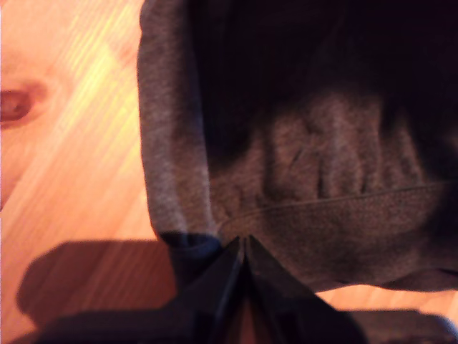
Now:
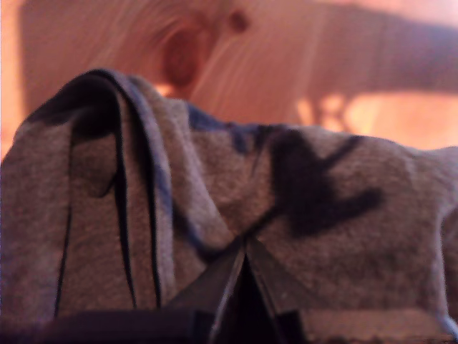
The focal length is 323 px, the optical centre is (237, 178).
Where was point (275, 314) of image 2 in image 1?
on the gripper
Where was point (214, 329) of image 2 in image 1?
on the gripper
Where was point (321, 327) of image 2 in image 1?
on the gripper
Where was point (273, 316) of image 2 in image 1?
on the gripper
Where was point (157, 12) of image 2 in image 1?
out of view
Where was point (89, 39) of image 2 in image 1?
out of view
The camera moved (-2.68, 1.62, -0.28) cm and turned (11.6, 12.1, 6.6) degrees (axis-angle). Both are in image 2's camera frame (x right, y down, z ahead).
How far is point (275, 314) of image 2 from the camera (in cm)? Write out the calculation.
In image 1: it moves with the camera, so can't triangulate
Estimated depth ~ 7.8 cm
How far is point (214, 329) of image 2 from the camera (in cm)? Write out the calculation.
In image 1: it moves with the camera, so can't triangulate
Estimated depth ~ 7.4 cm
